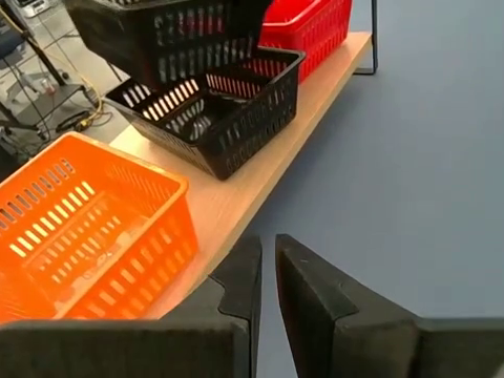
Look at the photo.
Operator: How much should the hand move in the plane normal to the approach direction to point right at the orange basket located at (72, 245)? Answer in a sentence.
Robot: The alignment correction needed for the orange basket located at (72, 245) in the gripper frame is 14 centimetres to the left and 8 centimetres down.
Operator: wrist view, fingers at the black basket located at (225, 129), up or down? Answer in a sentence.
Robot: In this camera frame, the fingers aim at the black basket located at (225, 129) once they move up.
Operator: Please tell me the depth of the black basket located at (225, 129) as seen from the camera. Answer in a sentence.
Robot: In this image, the depth of the black basket located at (225, 129) is roughly 24 centimetres.
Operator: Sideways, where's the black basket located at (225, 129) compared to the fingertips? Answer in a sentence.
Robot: Relative to the jaws, the side-to-side position of the black basket located at (225, 129) is 2 centimetres to the left.
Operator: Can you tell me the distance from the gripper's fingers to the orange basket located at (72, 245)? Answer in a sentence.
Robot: The orange basket located at (72, 245) is located 22 centimetres from the end effector's fingertips.
